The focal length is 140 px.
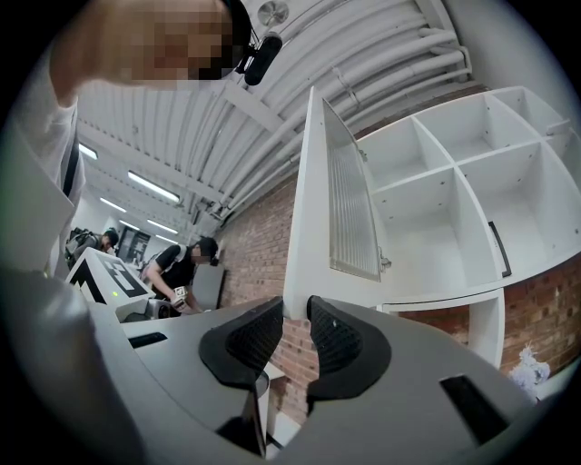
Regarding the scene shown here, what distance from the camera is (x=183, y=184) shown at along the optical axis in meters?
2.103

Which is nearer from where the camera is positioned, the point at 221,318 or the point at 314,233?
the point at 221,318

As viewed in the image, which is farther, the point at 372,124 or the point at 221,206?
the point at 221,206

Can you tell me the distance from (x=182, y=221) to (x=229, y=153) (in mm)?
3046

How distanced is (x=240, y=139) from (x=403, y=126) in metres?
1.789

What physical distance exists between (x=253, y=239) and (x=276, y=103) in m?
1.543

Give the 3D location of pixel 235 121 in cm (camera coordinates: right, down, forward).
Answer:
(-71.1, -129.5, 129.6)

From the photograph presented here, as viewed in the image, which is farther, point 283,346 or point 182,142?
point 182,142

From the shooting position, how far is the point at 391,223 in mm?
509

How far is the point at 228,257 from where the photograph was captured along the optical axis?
2.083 metres

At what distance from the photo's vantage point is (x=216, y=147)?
1.626 meters

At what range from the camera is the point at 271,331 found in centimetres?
8.4

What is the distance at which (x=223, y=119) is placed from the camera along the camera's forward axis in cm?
126.0

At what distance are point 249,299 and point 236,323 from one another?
1.397 meters

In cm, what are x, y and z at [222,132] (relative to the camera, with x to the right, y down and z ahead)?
(-93.4, -126.3, 141.8)

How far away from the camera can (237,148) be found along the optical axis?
1.644 metres

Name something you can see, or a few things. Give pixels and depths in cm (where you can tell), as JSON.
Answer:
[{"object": "cabinet door", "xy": [313, 227], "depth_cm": 14.0}, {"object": "white shelving", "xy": [454, 182]}]

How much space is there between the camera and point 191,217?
3.271 meters
